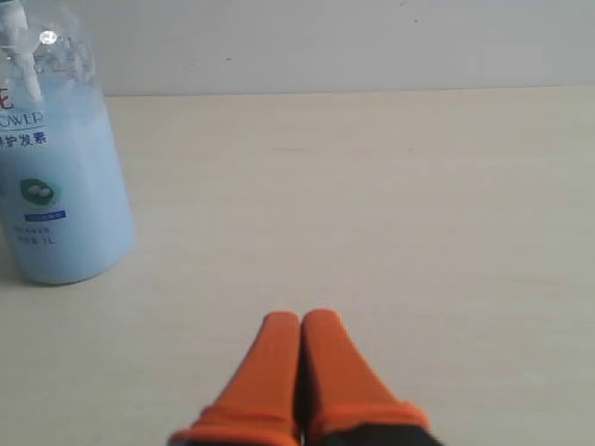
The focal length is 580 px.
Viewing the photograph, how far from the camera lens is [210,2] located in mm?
616

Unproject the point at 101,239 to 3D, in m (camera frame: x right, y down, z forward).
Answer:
(-0.136, 0.011, 0.409)

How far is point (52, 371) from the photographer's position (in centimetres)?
35.2

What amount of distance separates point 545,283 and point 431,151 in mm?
190

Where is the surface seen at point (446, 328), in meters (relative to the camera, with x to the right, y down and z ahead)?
(0.091, 0.065, 0.365)

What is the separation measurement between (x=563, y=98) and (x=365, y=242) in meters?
0.33

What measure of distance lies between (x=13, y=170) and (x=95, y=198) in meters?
0.05

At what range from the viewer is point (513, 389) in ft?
1.07

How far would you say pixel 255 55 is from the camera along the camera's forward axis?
25.58 inches

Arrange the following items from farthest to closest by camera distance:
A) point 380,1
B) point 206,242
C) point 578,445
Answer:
1. point 380,1
2. point 206,242
3. point 578,445

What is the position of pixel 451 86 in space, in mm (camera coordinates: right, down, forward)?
(174, -154, 657)

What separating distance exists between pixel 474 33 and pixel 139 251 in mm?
416

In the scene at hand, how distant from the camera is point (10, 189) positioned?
14.54 inches

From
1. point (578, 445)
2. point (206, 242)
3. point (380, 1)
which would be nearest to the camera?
point (578, 445)

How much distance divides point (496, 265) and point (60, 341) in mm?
292

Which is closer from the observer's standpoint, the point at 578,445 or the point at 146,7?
the point at 578,445

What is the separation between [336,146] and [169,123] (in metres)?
0.19

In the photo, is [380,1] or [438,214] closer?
[438,214]

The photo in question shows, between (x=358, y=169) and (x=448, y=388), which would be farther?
(x=358, y=169)

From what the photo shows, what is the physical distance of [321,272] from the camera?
0.41 metres

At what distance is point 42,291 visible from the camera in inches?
16.24

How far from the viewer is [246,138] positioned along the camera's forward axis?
588 millimetres

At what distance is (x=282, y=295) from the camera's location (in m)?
0.40
